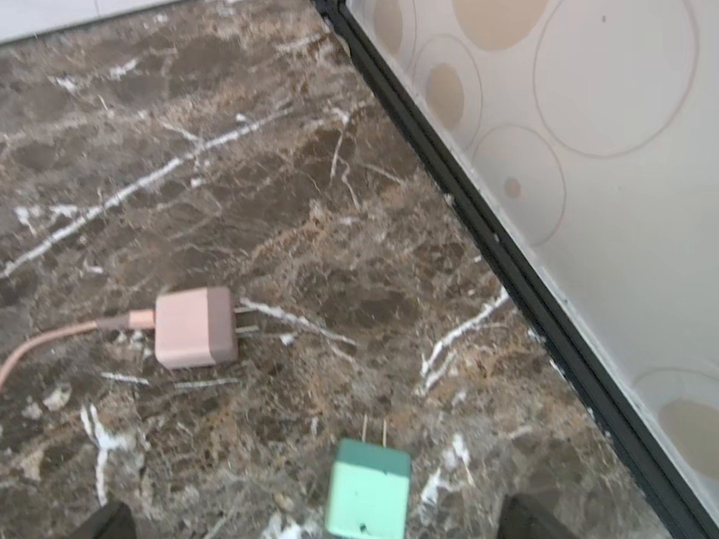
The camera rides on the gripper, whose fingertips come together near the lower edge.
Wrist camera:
The green plug seen at (369, 494): nearer than 60 millimetres to the end effector's fingertips? Reply YES or NO. NO.
How big is the gap between the gripper tips and the pink charger seen at (194, 326)? About 168 millimetres from the pink charger seen at (194, 326).
